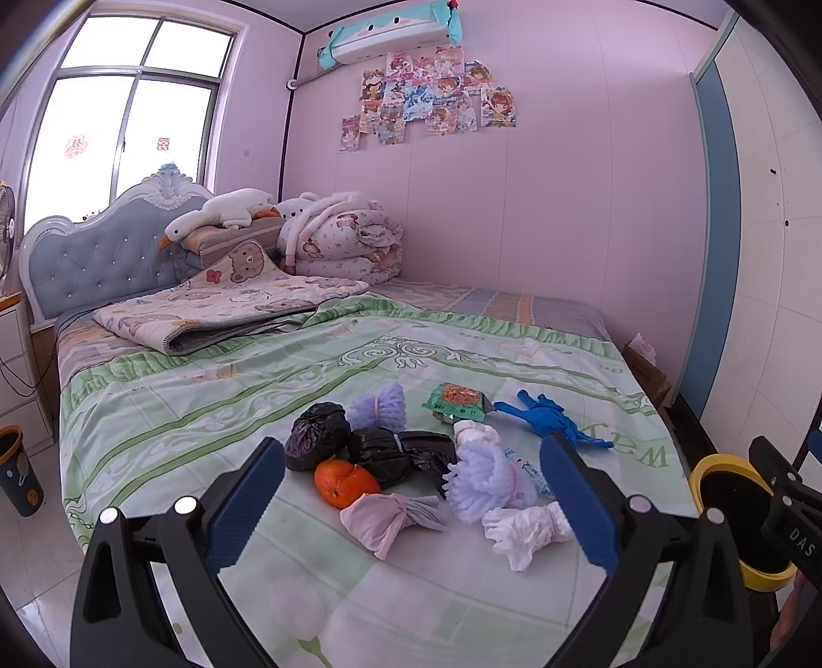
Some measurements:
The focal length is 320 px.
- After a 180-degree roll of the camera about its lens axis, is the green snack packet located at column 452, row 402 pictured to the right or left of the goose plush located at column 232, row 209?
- left
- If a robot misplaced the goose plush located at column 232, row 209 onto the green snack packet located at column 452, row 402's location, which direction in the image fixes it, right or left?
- left
